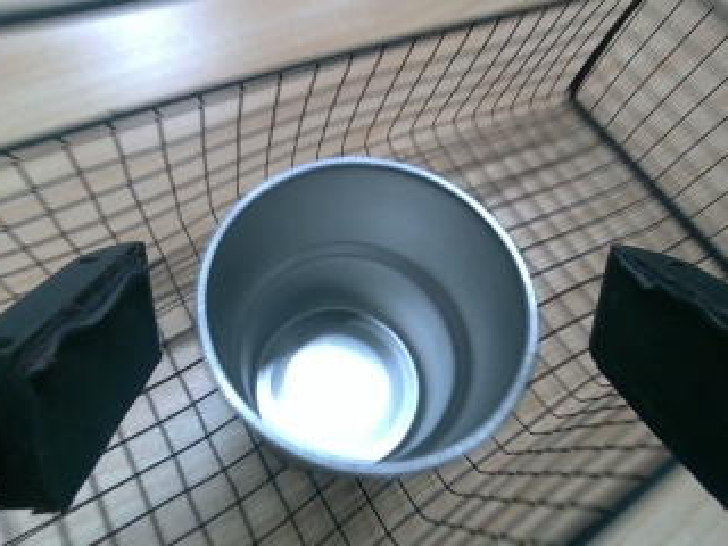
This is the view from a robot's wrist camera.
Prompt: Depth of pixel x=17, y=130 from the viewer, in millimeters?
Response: About 215 mm from the camera.

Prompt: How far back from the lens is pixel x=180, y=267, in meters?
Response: About 0.199 m.

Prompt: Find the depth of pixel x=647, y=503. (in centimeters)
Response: It's 19.0 cm away.

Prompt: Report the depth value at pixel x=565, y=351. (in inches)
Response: It's roughly 8.4 in from the lens.

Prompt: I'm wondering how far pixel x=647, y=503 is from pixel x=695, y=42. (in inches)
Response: roughly 12.0 in

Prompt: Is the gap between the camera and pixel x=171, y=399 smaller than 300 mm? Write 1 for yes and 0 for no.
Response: 1

